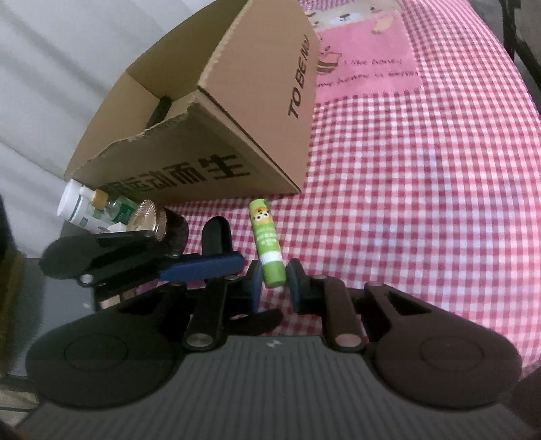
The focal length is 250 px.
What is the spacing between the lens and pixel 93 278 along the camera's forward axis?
11.9 cm

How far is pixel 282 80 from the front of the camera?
157 millimetres

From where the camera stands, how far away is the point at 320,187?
17.2 cm

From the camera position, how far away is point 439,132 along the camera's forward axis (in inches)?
5.45

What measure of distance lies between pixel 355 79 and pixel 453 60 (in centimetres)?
9.5

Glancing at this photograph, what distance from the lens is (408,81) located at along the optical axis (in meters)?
0.16

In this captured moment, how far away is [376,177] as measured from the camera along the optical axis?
153 mm

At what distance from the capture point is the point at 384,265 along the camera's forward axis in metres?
0.13

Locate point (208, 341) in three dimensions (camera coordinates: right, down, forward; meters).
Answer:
(-0.017, 0.033, 0.056)

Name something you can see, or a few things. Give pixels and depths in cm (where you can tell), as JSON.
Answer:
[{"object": "dark jar", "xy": [159, 220], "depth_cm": 20.2}, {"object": "open cardboard box", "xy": [215, 128], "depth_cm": 11.5}, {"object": "small clear bottle", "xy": [111, 204]}, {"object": "green glue stick", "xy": [266, 243]}, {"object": "white bottle", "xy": [75, 202], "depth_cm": 22.1}]

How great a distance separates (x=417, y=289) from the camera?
0.386ft

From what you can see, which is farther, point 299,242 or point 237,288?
point 299,242

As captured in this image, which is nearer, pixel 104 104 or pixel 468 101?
pixel 468 101

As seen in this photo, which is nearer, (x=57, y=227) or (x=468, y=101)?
(x=468, y=101)

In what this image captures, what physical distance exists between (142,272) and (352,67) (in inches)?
9.34

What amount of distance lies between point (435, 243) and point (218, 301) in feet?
0.39

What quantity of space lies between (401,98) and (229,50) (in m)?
0.13

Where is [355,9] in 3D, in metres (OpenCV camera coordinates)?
(0.103, -0.255, 0.233)
